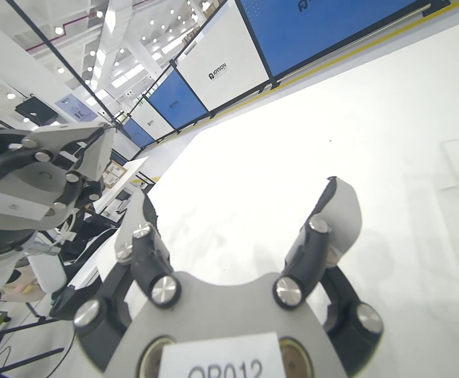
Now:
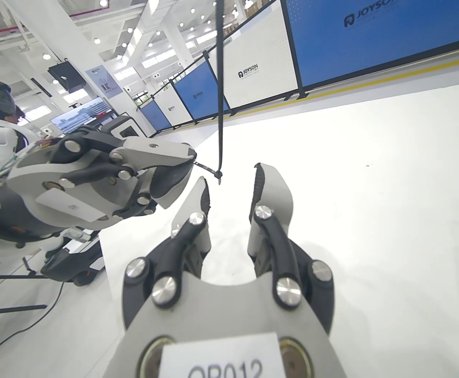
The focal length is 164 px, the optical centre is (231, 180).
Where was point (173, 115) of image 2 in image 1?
[153, 129]
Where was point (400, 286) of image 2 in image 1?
[371, 244]
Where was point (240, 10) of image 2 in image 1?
[199, 13]
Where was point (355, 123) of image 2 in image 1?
[317, 101]
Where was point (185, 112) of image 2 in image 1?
[165, 124]
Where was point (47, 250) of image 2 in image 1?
[52, 291]
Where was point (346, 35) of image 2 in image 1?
[303, 19]
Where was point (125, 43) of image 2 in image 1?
[90, 67]
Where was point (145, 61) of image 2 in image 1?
[115, 81]
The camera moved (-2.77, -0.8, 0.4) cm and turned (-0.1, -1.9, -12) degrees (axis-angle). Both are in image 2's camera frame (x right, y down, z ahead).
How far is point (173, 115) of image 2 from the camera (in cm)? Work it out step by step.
In image 1: (153, 129)
Lens distortion: small
With the camera's turn undone = (153, 129) rotated by (0.1, 1.9, 12) degrees = (172, 115)
Parallax in x = 172 - 173 = -1 px, too small to triangulate
Depth by eye ≈ 385.0 cm
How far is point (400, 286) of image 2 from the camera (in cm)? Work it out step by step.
In image 1: (371, 244)
Lens distortion: small
With the camera's turn undone = (371, 244) rotated by (0.1, 1.9, 12) degrees = (363, 274)
Parallax in x = 363 - 400 = -37 px
Pixels from centre = 363 - 231 = 132 px
Depth = (focal length × move right - pixels from centre × move ahead) / parallax = (164 × (-2.77) - 132 × 0.4) / (-37) = (-454.28 - 52.8) / (-37) = -507.08 / (-37) = 13.7 cm
